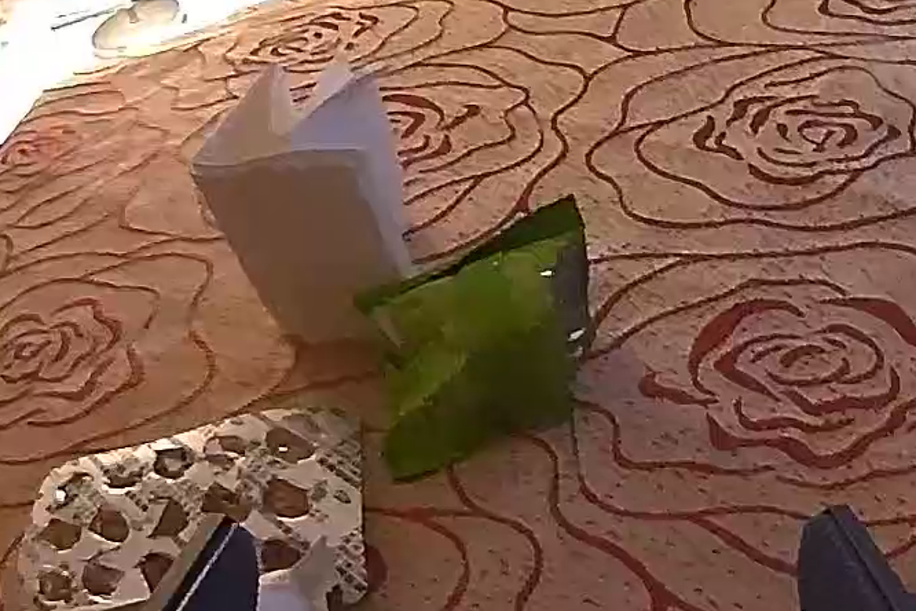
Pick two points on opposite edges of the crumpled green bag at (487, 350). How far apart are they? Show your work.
Real span ≈ 4.4 cm
Edge pixels: (453, 262), (520, 434)
Span in the image = √((520 − 453)² + (434 − 262)²) = 185 px
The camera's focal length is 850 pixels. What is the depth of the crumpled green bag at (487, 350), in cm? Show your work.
Depth = focal length × real span ÷ span in the image = 850 × 4.4 ÷ 185 = 20.2 cm
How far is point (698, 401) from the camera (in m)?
0.193
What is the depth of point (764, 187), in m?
0.240
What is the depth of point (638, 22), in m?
0.319
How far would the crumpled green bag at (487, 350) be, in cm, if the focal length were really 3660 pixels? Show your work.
Depth = focal length × real span ÷ span in the image = 3660 × 4.4 ÷ 185 = 87.0 cm
